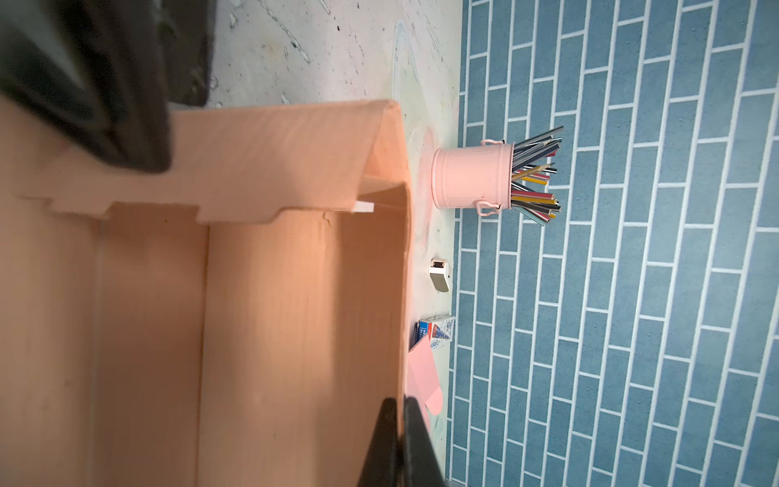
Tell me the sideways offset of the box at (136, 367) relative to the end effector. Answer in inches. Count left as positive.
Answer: 3.9
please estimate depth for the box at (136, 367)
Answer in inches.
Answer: 4.2
